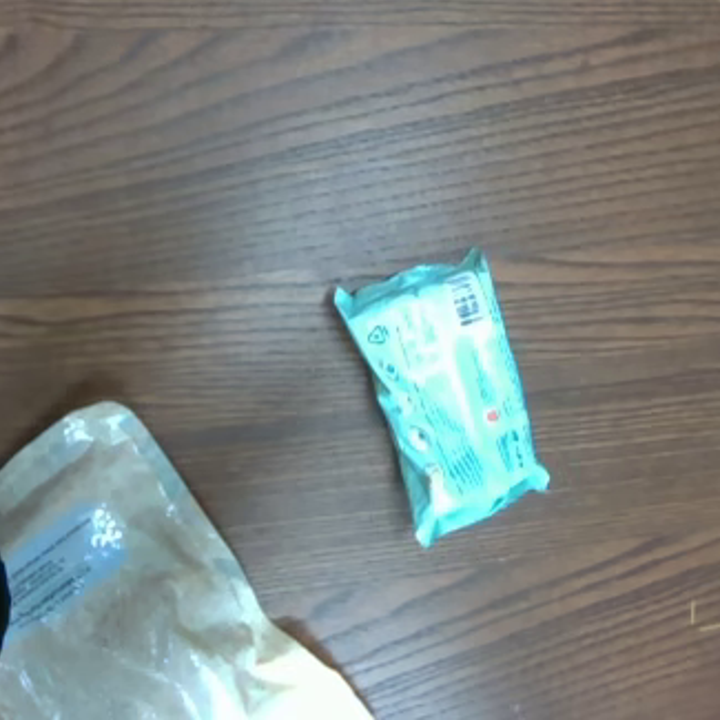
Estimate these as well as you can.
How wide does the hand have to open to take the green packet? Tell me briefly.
Width-wise, the green packet comes in at 7.0 centimetres.

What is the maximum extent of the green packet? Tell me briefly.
Physically, the green packet is about 12.6 centimetres in length.

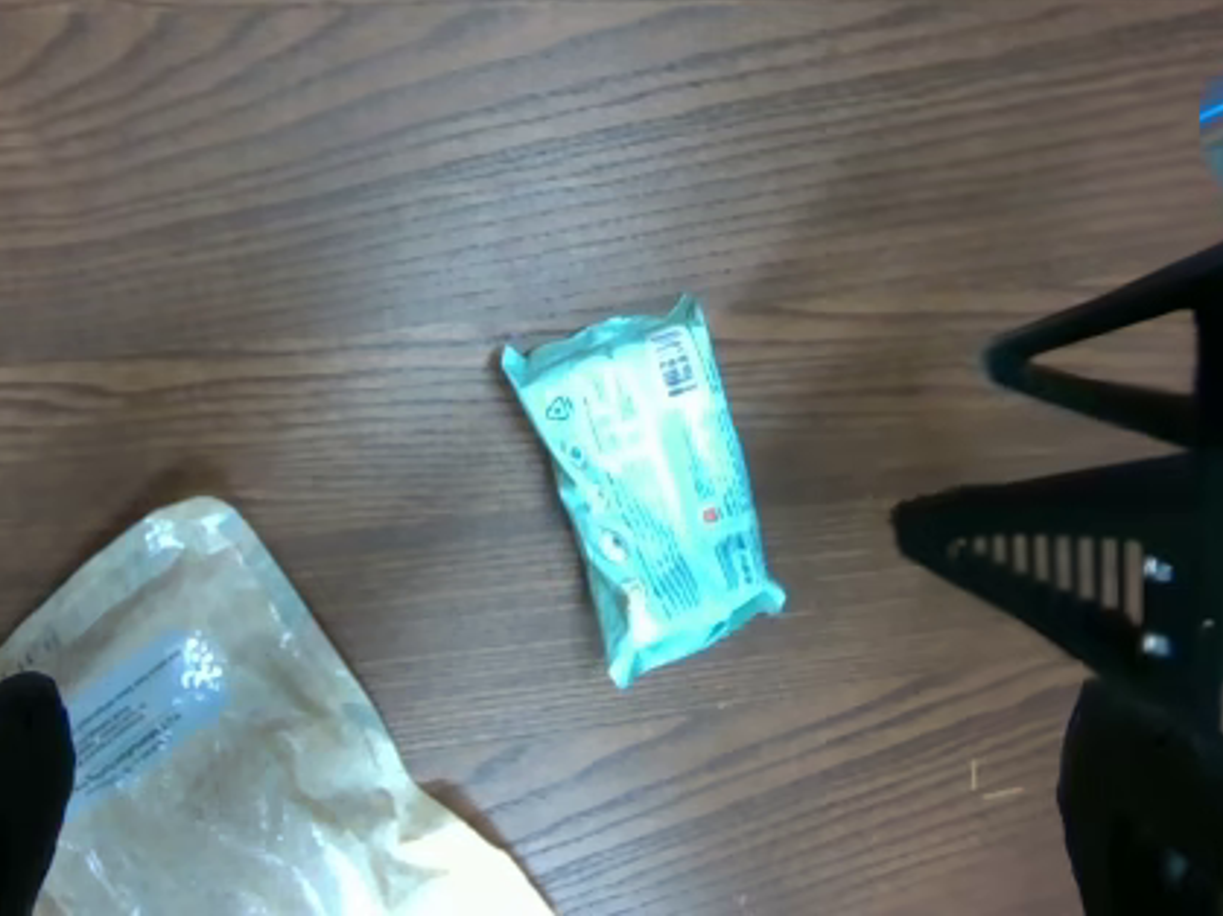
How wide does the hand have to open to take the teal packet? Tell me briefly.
Width-wise, the teal packet comes in at 7.0 centimetres.

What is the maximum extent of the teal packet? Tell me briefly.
Physically, the teal packet is about 12.6 centimetres in length.

